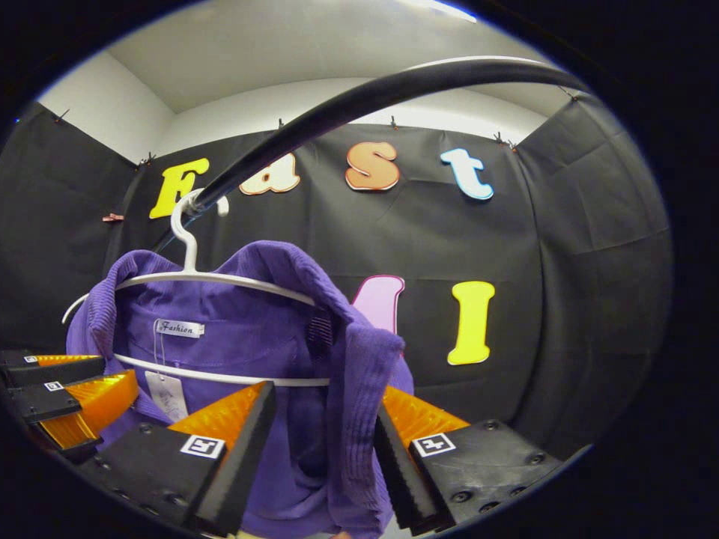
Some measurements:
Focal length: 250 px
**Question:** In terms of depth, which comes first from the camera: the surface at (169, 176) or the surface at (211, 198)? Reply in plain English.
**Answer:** It looks like the surface at (211, 198) is nearer.

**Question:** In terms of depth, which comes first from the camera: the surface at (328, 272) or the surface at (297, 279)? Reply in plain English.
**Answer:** It looks like the surface at (297, 279) is nearer.

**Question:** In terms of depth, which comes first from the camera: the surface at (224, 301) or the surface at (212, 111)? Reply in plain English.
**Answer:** It looks like the surface at (224, 301) is nearer.

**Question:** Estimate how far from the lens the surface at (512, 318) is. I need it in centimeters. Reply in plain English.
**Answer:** 64.7 cm or so.

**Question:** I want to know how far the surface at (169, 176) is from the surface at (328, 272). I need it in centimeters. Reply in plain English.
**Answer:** It's about 88.1 cm.

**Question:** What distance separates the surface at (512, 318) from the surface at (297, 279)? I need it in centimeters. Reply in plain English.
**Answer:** Best guess: 74.7 cm.

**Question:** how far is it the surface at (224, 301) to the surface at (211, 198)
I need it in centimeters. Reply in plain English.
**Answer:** Around 9.7 cm, point to point.

